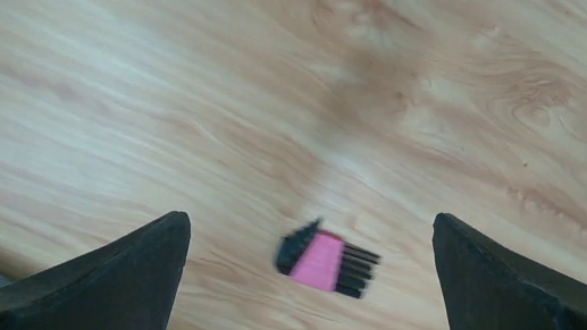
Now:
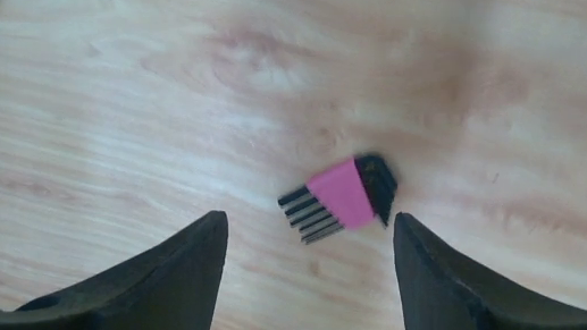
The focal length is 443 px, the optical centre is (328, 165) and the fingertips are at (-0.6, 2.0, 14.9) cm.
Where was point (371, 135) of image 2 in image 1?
[438, 107]
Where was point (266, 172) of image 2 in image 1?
[333, 123]
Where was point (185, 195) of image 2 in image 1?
[240, 129]
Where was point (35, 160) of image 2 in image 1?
[72, 59]
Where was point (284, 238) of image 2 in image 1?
[334, 189]
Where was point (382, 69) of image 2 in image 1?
[463, 53]
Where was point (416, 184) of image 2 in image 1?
[463, 157]
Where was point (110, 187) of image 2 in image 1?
[159, 107]
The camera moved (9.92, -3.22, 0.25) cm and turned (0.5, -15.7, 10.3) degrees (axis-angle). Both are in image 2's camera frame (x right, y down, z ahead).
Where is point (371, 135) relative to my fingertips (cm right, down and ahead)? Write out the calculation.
Match in image 1: (438, 107)
Lens distortion: small
Corrected for the turn = (438, 107) rotated by (-0.5, 15.7, -10.3) degrees = (565, 72)
Disparity in x = 565 − 371 = 194 px
Pixels from centre = 565 − 328 = 237 px
Depth = (focal length × move right − pixels from centre × move ahead) / disparity = (443 × 9.92 − 237 × 0.25) / 194 = (4394.56 − 59.25) / 194 = 4335.31 / 194 = 22.3 cm
Right of the camera = (x − centre x) × depth / focal length = (371 − 328) × 22.3 / 443 = 2.2 cm
Down from the camera = (y − centre y) × depth / focal length = (135 − 165) × 22.3 / 443 = -1.5 cm
From the fingertips = (right, down, depth) − fingertips = (2.2, -1.5, 22.3) − (-0.6, 2.0, 14.9) = (2.8, -3.5, 7.4) cm
Between the fingers? no
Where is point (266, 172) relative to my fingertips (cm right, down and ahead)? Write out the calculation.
Match in image 1: (333, 123)
Lens distortion: small
Corrected for the turn = (333, 123) rotated by (-0.5, 15.7, -10.3) degrees = (449, 114)
Disparity in x = 449 − 266 = 183 px
Pixels from centre = 449 − 328 = 121 px
Depth = (focal length × move right − pixels from centre × move ahead) / disparity = (443 × 9.92 − 121 × 0.25) / 183 = (4394.56 − 30.25) / 183 = 4364.31 / 183 = 23.8 cm
Right of the camera = (x − centre x) × depth / focal length = (266 − 328) × 23.8 / 443 = -3.3 cm
Down from the camera = (y − centre y) × depth / focal length = (172 − 165) × 23.8 / 443 = 0.4 cm
From the fingertips = (right, down, depth) − fingertips = (-3.3, 0.4, 23.8) − (-0.6, 2.0, 14.9) = (-2.7, -1.6, 8.9) cm
Between the fingers? no
